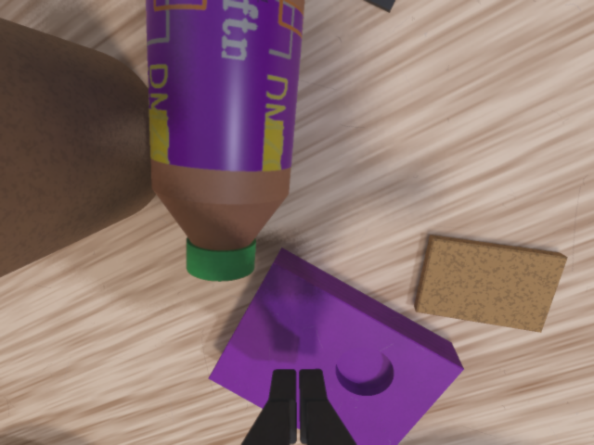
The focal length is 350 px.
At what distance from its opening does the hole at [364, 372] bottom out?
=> 0.8 centimetres
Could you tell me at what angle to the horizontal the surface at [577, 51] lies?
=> 0°
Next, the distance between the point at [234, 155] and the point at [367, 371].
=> 12.9 centimetres
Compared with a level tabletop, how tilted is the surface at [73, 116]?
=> 88°
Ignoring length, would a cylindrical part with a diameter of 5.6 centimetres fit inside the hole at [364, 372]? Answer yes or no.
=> no
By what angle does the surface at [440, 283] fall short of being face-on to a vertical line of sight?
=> 0°
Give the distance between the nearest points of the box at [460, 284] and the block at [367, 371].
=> 0.8 centimetres
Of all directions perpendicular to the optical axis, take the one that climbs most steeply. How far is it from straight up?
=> 72°
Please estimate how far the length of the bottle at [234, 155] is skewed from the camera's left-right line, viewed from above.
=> 85°
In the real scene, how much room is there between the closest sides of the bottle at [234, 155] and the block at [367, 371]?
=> 0.7 centimetres
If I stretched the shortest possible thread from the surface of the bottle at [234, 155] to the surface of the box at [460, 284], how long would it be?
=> 7.0 centimetres
